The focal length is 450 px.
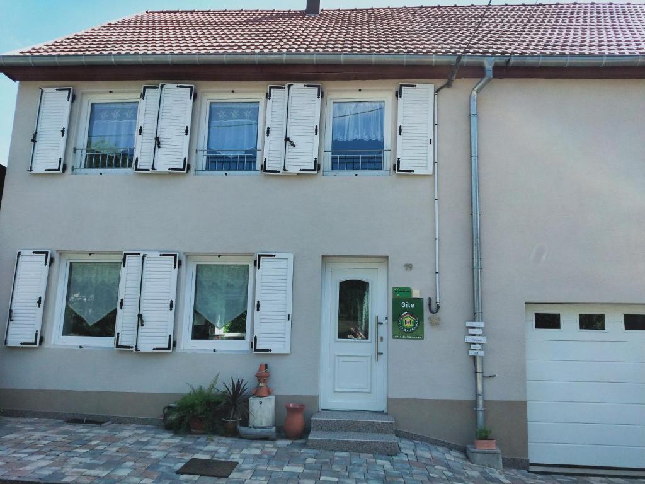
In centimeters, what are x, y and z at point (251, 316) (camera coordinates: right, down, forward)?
(-97, 102, 611)

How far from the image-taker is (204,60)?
6.35 metres

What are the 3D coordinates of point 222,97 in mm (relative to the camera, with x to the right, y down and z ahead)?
(-1489, -2147, 6684)

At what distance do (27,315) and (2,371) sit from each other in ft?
2.69

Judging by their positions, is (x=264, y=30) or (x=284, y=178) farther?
(x=264, y=30)

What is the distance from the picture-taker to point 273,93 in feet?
21.3

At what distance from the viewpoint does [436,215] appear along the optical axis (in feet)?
19.8

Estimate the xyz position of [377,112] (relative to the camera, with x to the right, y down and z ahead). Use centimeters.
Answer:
(81, -189, 656)

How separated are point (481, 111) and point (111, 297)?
19.1 ft

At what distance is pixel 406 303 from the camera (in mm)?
5910

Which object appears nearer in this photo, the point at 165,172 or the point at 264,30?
the point at 165,172

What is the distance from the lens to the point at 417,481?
4.46 meters

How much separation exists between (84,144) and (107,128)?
0.41 metres

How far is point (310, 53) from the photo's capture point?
20.4 feet

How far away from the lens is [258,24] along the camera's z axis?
8.05 metres

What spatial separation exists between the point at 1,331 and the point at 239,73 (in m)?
4.91

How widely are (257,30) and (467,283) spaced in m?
5.39

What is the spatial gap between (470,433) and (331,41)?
5.84 metres

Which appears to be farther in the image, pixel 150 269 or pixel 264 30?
pixel 264 30

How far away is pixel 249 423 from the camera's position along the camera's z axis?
553 centimetres

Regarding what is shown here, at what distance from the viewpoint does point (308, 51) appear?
20.5 feet
